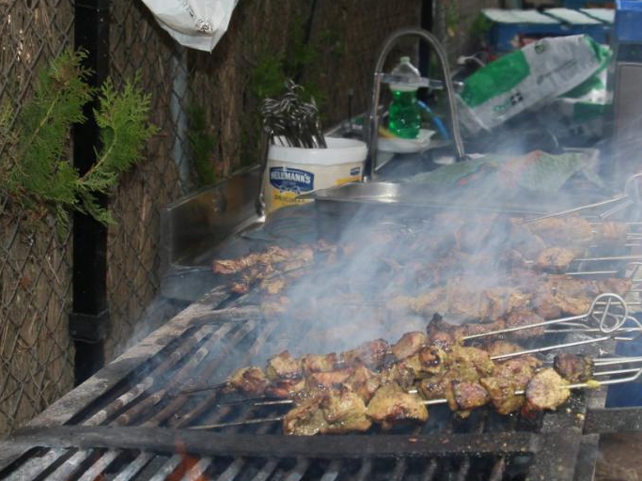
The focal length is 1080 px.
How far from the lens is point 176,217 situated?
4602 mm

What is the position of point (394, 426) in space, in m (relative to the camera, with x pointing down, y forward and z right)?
(0.44, 2.58, 0.18)

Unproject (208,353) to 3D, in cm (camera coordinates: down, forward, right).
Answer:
(31, 300, -31)

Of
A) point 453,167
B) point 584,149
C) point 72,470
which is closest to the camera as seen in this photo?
point 72,470

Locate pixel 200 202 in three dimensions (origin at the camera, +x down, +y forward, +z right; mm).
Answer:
(-170, 4821, -532)

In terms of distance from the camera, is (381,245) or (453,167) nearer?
(381,245)

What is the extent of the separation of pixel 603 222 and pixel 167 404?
5.81 ft

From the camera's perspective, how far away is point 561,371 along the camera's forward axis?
258 cm

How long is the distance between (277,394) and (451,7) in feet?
28.7

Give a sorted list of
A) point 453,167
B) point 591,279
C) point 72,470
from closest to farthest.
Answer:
point 72,470
point 591,279
point 453,167

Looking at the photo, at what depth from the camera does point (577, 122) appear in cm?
824

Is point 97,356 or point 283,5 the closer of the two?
point 97,356

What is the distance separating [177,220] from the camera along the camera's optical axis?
4614mm

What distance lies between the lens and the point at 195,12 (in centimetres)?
392

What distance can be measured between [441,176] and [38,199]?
2.03 m

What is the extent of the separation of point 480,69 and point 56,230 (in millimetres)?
5327

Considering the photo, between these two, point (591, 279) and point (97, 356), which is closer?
point (591, 279)

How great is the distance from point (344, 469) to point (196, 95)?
2932 mm

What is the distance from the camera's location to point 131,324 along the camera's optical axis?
452 centimetres

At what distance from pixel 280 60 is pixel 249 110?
13.7 inches

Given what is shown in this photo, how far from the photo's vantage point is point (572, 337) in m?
2.92

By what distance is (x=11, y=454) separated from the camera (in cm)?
231

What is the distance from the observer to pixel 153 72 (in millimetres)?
4502
